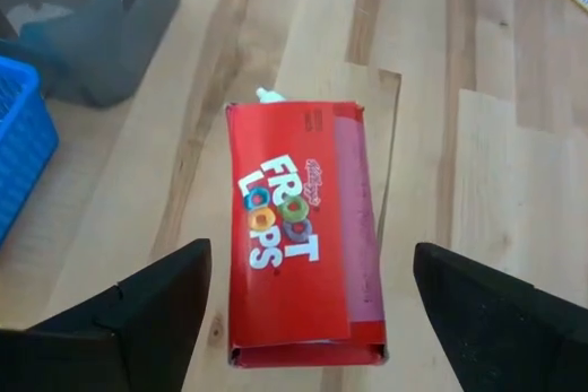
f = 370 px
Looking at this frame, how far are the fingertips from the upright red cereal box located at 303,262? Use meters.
About 0.022m straight-line.

